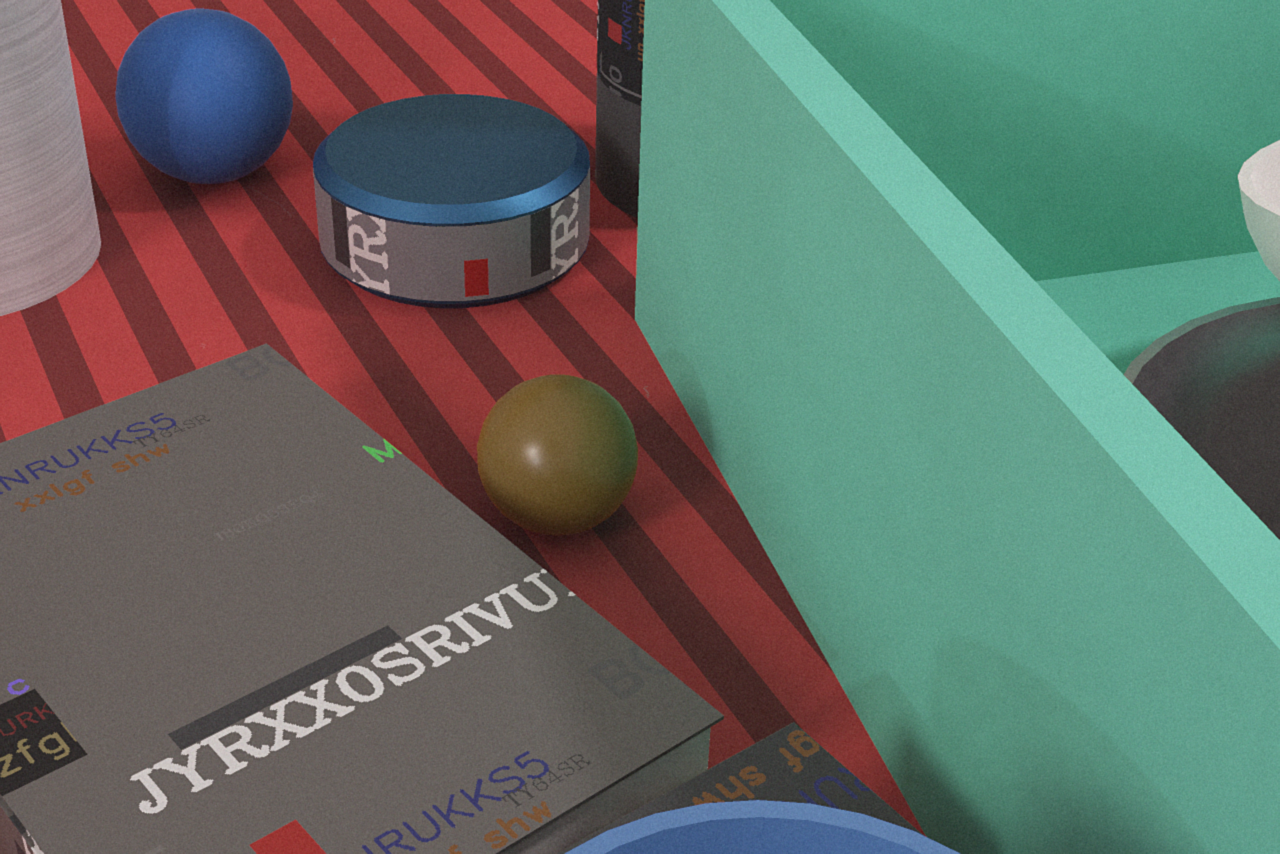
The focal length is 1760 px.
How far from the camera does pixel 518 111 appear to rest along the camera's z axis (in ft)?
1.844

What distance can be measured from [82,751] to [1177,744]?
0.660 feet

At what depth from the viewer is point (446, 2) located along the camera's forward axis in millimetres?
729

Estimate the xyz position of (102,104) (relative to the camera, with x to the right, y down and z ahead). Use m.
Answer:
(-0.195, -0.117, 0.639)

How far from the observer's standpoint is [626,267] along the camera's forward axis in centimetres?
55.2

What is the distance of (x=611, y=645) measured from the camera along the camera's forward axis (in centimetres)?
36.5

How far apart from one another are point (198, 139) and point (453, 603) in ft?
0.806

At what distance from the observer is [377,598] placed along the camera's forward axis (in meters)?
0.375

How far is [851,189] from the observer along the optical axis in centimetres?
35.2

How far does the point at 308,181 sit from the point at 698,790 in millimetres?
337

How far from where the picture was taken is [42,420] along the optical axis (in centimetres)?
47.5

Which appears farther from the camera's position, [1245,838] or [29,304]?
[29,304]

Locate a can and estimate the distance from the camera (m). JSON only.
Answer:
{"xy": [452, 200], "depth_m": 0.511}

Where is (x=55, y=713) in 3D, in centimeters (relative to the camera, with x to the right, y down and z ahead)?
(-11.4, 5.6, 34.4)

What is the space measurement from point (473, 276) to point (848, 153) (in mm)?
191

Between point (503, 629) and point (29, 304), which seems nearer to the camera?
point (503, 629)

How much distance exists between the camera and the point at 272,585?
377 mm

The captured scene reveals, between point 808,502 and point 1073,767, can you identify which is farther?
point 808,502
